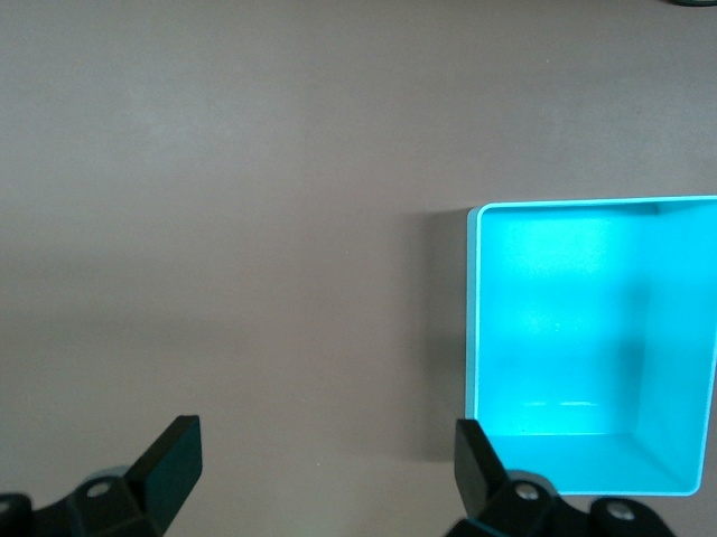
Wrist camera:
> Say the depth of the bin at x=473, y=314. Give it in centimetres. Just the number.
45.5
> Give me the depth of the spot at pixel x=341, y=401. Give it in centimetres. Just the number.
57.1
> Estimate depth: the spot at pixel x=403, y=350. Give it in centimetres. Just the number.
55.3
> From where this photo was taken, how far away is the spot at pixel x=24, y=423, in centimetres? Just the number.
60.1
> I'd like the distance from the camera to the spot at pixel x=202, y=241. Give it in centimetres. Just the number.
53.9
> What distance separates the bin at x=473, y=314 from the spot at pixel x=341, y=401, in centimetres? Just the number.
22.3
